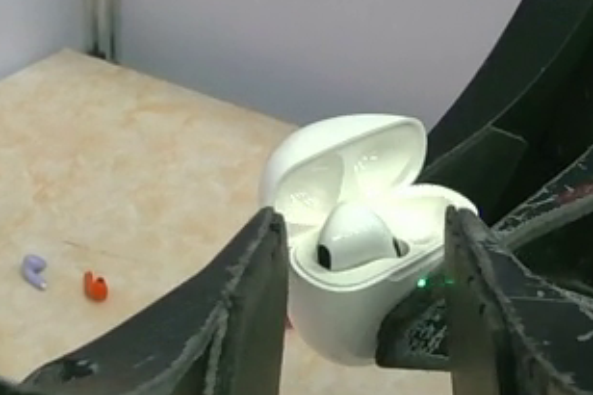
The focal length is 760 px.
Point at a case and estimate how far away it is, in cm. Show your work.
Position in the image: (349, 313)
Endpoints: (266, 166), (426, 276)
Size in pixels = sqrt((426 - 266)^2 + (276 - 166)^2) = 194 px
Real size ≈ 4.0 cm
Depth = focal length * real size / size in pixels = 760 * 4.0 / 194 = 15.7 cm
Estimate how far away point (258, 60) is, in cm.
86.4
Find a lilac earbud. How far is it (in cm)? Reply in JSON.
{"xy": [33, 268], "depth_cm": 56.5}
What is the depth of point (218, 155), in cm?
74.3
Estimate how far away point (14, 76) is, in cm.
81.9
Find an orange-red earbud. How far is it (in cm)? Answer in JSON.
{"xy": [93, 286], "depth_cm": 55.1}
